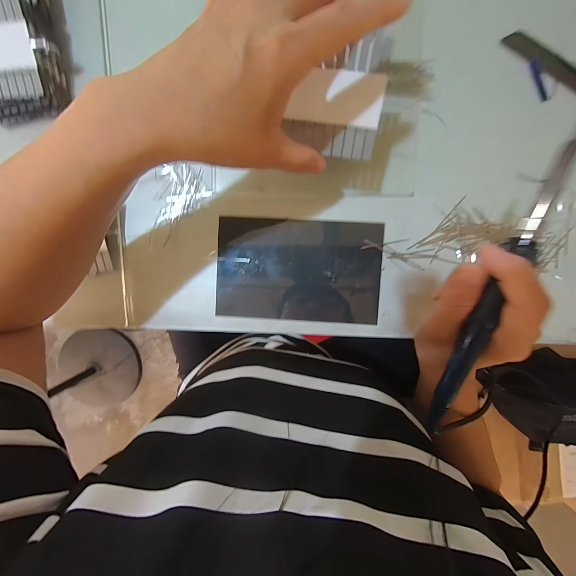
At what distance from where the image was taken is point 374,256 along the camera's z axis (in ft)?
0.838

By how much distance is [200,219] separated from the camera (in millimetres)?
258

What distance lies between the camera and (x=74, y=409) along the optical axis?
1.132 m

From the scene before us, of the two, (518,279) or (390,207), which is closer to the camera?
(518,279)

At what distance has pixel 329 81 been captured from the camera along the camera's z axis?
181 millimetres

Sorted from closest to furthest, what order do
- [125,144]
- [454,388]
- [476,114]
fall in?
[125,144] < [454,388] < [476,114]

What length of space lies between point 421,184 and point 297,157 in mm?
148

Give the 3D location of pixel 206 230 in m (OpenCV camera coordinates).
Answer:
(-0.087, -0.061, 0.260)

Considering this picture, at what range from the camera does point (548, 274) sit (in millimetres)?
245

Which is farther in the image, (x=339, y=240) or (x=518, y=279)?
(x=339, y=240)

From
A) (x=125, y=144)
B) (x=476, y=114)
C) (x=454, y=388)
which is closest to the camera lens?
(x=125, y=144)

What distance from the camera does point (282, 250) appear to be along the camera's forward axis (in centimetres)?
25.8

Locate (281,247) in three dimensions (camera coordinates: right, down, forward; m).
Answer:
(-0.007, -0.043, 0.257)

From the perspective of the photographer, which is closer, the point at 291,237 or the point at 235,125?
the point at 235,125

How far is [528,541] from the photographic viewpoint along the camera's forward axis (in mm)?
201

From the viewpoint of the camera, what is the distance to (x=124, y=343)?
1024 mm

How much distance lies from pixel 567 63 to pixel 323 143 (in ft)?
0.874

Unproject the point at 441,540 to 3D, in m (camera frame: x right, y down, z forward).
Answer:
(0.097, 0.160, 0.155)

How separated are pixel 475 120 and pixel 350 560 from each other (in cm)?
37.5

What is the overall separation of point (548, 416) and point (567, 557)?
1.380 meters

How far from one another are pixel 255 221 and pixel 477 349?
0.720 feet

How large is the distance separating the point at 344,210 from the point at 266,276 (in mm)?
106

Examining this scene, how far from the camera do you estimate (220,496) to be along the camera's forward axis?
151 mm
